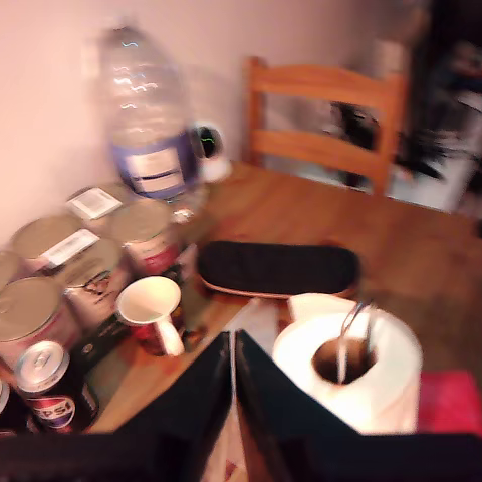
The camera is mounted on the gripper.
1. After a horizontal flip of the image, would the mug sit on the left side of the paper towel roll?
Options: no | yes
no
2. If you kept only the pixel columns with index below width / 2, would the paper towel roll still be visible?
Options: no | yes
no
3. Should a centred tool travel away from or towards the left side of the frame to grab the mug?
Options: towards | away from
towards
